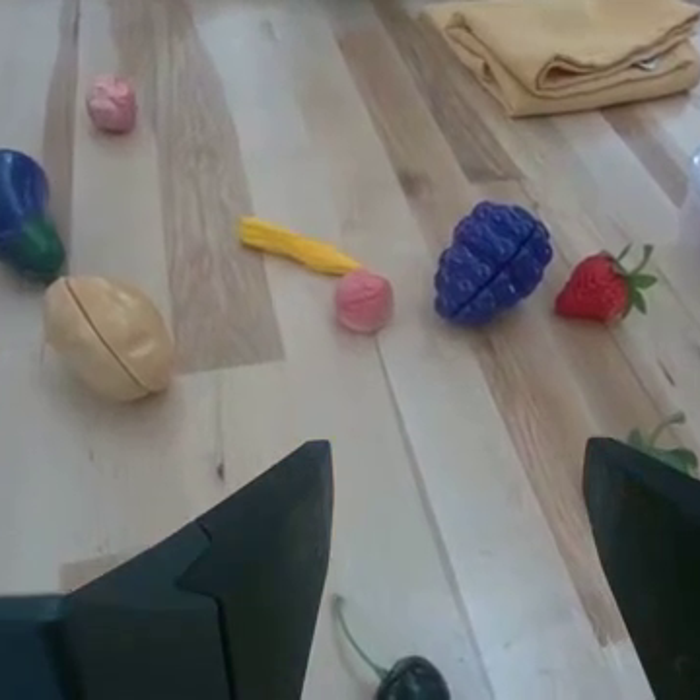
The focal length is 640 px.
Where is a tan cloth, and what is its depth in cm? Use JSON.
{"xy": [560, 55], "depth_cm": 42.5}
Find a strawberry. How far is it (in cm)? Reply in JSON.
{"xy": [599, 298], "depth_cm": 31.4}
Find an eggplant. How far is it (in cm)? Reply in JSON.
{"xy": [2, 181], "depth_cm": 28.6}
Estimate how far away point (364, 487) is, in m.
0.252
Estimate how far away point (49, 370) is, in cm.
26.3
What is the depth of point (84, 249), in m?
0.307
